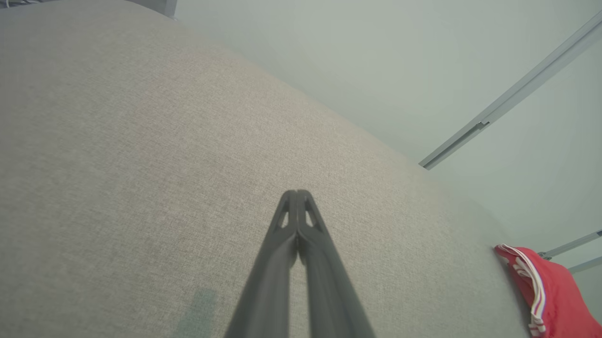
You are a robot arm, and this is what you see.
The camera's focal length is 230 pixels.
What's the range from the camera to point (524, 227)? 42.7 in
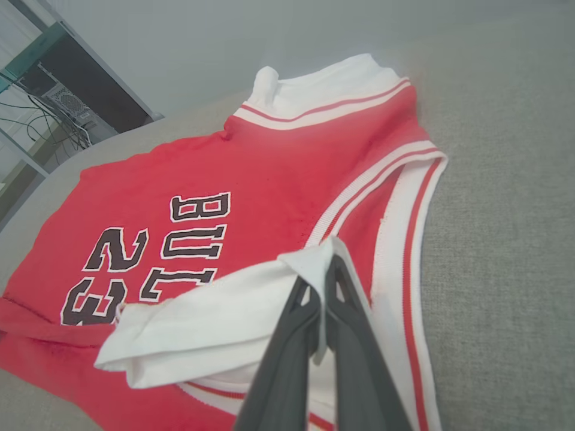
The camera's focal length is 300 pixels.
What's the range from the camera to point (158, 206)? 11.0 in
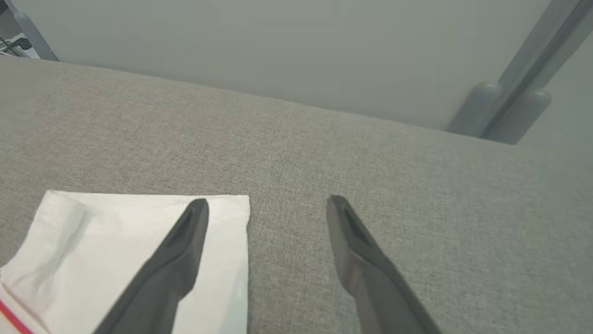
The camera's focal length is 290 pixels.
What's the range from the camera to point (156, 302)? 2.5 in
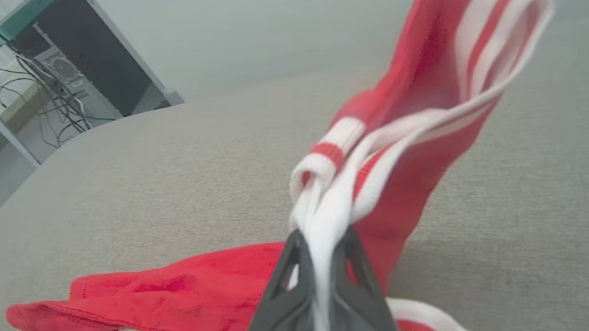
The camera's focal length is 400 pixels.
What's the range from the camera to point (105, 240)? 16.0 in
